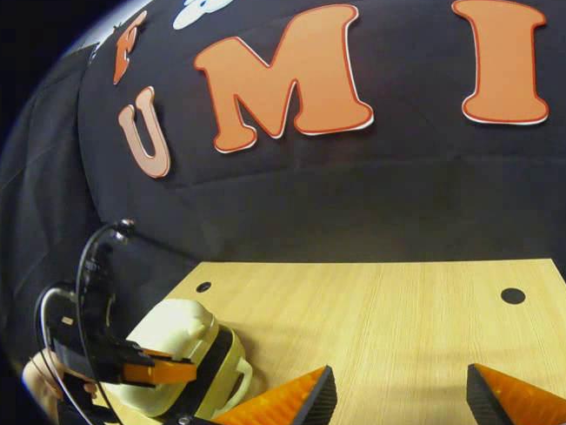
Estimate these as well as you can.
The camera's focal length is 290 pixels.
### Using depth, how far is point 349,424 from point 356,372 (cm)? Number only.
11.3

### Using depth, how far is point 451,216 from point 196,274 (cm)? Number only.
84.1

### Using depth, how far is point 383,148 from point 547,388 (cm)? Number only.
56.6

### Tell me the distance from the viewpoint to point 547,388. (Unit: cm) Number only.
18.7

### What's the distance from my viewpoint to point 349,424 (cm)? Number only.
29.9

